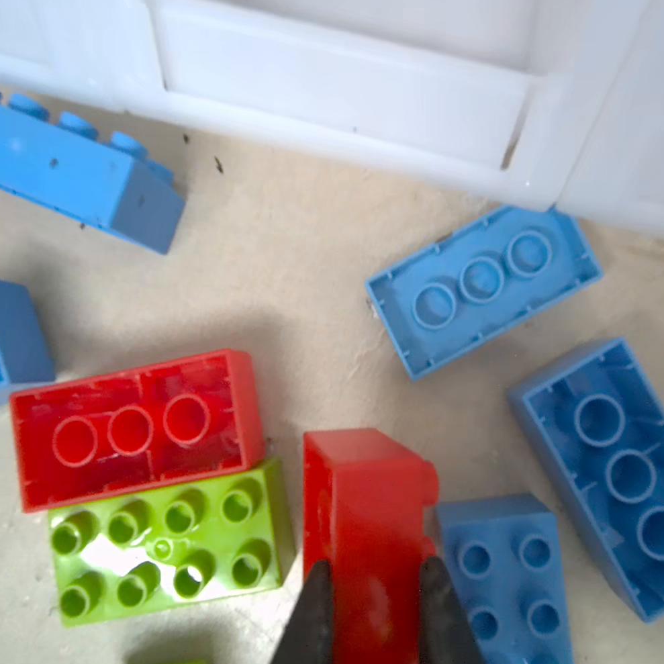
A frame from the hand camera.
<question>Estimate the actual length of the blue brick seen at (x=517, y=260). Give it in centimetres. Leave out the unit.</question>
<answer>6.3</answer>
<question>Give me the width of the blue brick seen at (x=517, y=260), please. Give it in centimetres. Leave out the unit.</question>
<answer>3.2</answer>
<question>Give the depth of the blue brick seen at (x=517, y=260) relative to the camera. Give it in centimetres. Leave out the unit.</question>
<answer>14.0</answer>
<question>From the camera, how far is the lime brick seen at (x=186, y=543) (centimetres)? Leave out the unit.</question>
<answer>12.8</answer>
